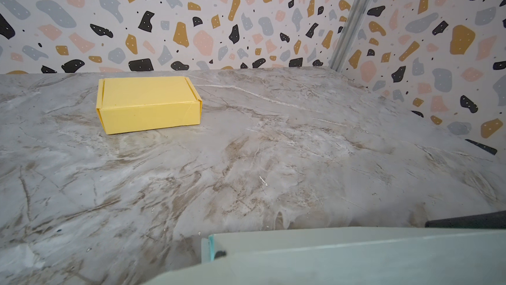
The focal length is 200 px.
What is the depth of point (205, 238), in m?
0.20
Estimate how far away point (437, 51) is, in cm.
49.9
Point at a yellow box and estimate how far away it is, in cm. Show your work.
Pixel: (155, 102)
Opposite edges: (96, 107), (199, 96)
Span in pixels = √((199 − 96)² + (107 − 96)²) = 104 px
Real span ≈ 15.3 cm
Depth = focal length × real span ÷ span in pixels = 200 × 15.3 ÷ 104 = 29.4 cm
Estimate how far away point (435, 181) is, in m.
0.31
